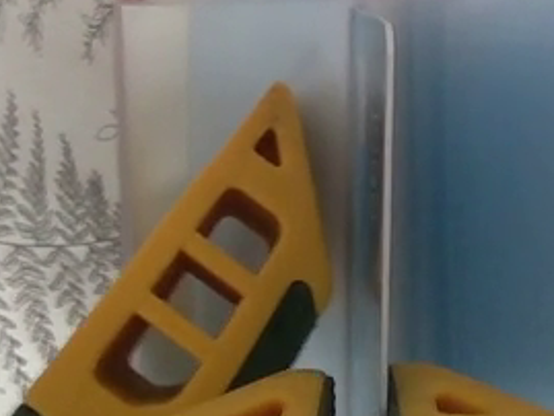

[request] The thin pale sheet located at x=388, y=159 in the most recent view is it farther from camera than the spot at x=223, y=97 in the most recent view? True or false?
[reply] False
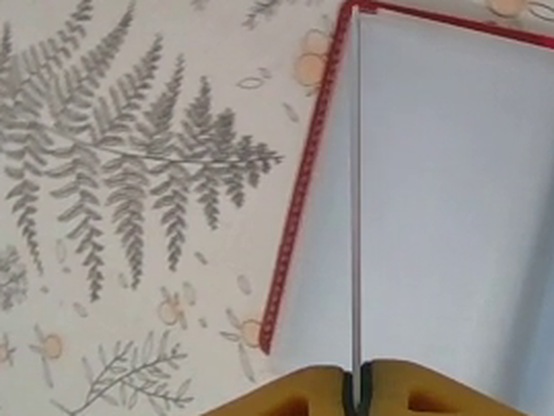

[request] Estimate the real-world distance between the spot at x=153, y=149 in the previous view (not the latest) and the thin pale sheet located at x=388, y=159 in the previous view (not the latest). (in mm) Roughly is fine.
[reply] 66 mm
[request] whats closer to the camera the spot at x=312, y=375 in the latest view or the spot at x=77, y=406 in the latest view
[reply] The spot at x=312, y=375 in the latest view
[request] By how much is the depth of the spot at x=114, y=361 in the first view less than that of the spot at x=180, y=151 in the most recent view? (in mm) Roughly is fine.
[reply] 158 mm
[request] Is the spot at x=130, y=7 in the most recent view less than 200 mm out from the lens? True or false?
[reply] False
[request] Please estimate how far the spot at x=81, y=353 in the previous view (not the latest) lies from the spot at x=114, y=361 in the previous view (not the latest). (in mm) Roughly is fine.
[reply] 5 mm
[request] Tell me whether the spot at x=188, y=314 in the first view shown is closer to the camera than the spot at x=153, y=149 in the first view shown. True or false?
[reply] True
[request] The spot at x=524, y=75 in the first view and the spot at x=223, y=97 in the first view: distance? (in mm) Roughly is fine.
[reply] 63 mm
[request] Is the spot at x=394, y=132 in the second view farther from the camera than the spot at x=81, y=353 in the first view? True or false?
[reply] True
